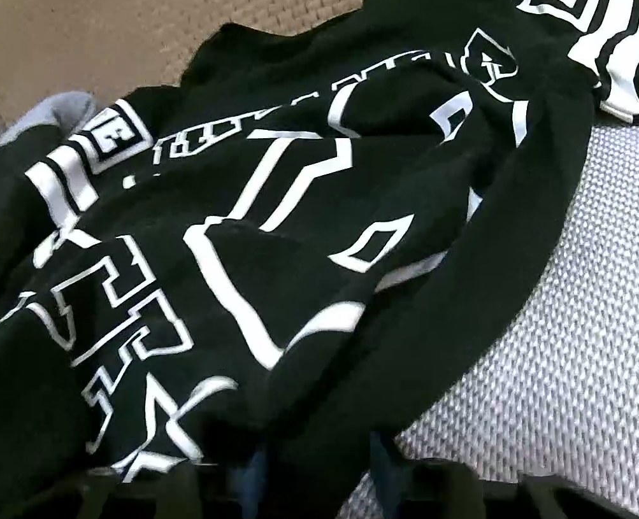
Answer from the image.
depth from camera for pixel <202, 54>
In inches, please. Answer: I'd estimate 17.2 in.
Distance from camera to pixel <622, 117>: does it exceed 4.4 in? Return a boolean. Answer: true
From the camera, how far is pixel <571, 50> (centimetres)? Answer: 21.0 cm, roughly.
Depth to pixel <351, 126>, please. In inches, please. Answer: Pixel <351, 126> sits about 10.1 in away.
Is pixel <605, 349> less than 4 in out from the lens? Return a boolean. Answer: false
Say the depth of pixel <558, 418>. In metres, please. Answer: 0.113 m, roughly.
